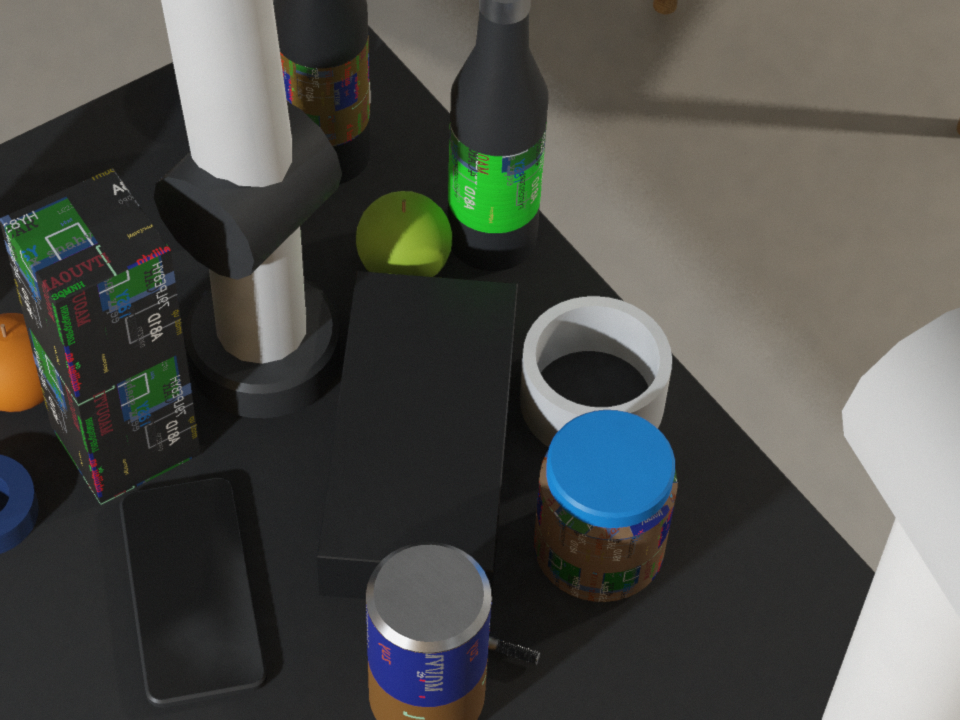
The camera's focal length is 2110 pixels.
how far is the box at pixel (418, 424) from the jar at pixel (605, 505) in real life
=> 0.15 m
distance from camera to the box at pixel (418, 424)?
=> 1.26 m
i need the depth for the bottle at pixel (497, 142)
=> 1.28 m
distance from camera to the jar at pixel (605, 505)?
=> 1.17 m
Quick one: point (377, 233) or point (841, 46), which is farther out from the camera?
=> Point (841, 46)
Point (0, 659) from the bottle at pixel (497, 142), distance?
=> 0.42 m
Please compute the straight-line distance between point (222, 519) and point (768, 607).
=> 0.33 m
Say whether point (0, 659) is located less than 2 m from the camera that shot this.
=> Yes
